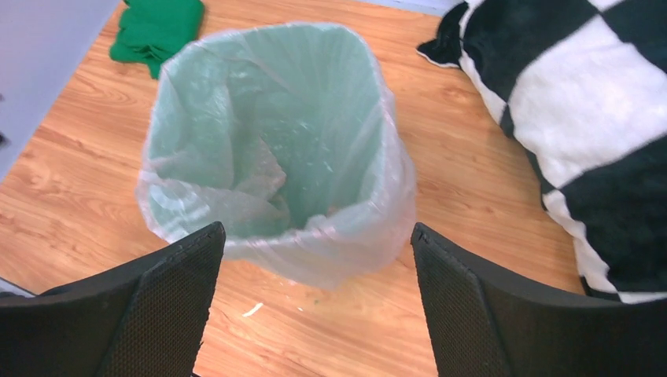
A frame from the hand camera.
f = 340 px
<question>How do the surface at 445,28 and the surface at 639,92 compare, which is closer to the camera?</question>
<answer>surface at 639,92</answer>
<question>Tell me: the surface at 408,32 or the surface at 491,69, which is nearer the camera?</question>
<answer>surface at 491,69</answer>
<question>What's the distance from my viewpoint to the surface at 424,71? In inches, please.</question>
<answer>23.2</answer>
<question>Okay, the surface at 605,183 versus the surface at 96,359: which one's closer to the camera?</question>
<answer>surface at 96,359</answer>
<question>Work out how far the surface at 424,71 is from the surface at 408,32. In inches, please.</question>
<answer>3.5</answer>
